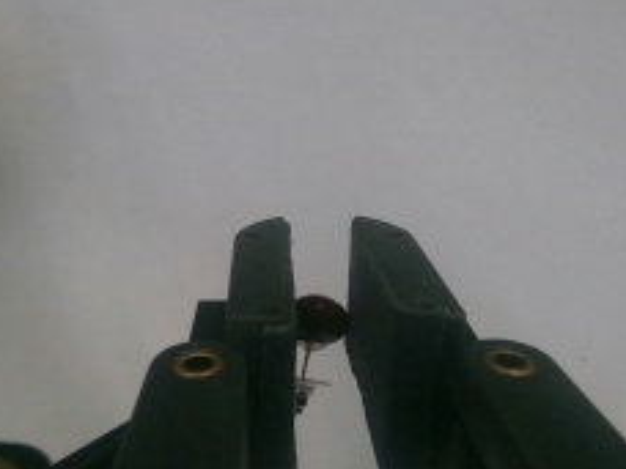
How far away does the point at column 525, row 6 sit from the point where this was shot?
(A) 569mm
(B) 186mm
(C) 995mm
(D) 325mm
D
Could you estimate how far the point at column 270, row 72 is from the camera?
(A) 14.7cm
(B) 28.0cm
B
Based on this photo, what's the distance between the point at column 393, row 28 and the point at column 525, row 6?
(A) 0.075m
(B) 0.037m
A
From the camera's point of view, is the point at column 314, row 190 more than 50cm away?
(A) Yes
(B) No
B
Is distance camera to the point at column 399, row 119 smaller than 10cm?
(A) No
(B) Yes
A
